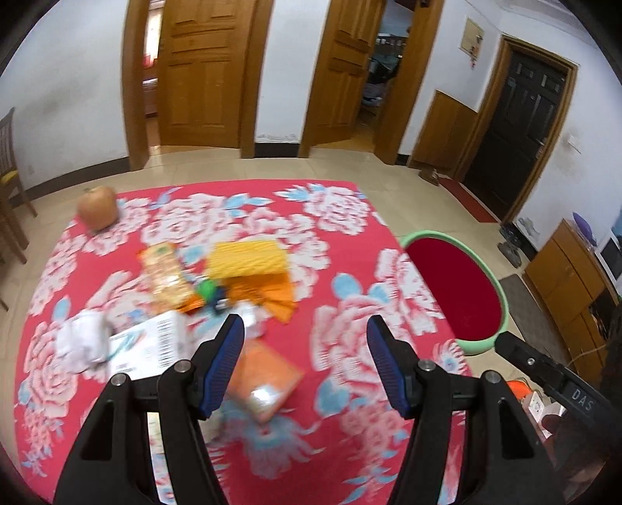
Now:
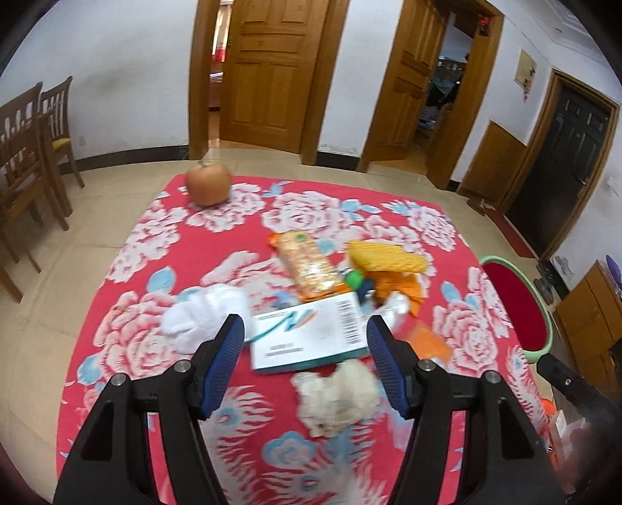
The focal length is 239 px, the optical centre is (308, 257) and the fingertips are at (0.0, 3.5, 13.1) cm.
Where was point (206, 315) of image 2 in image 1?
[72, 339]
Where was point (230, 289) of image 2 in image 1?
[87, 315]
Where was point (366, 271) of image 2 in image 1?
[217, 278]
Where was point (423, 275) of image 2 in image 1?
[307, 270]
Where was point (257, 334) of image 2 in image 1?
[111, 353]
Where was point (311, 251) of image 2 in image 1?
[168, 263]
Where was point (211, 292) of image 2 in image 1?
[76, 318]
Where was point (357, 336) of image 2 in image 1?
[169, 359]
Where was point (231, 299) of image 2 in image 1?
[80, 324]
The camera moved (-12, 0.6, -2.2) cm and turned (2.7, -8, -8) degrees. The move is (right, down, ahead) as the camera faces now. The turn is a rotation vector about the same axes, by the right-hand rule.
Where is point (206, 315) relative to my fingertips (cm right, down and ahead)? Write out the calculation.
In image 1: (72, 339)
Lens distortion: too large to triangulate
Estimated depth ≈ 16.5 cm
Right of the camera ≈ -7.7 cm
Down from the camera ≈ 4.4 cm
From the fingertips = (right, down, depth) − fingertips = (-7.7, 4.4, 16.5) − (0.0, 3.5, 13.1) = (-7.7, 0.9, 3.4) cm
Would closing now pinch that exact spot? no
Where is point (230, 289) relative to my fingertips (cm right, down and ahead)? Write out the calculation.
In image 1: (87, 315)
Lens distortion: too large to triangulate
Estimated depth ≈ 18.5 cm
Right of the camera ≈ -6.3 cm
Down from the camera ≈ 2.7 cm
From the fingertips = (right, down, depth) − fingertips = (-6.3, 2.7, 18.5) − (0.0, 3.5, 13.1) = (-6.3, -0.8, 5.4) cm
Would closing now pinch that exact spot? no
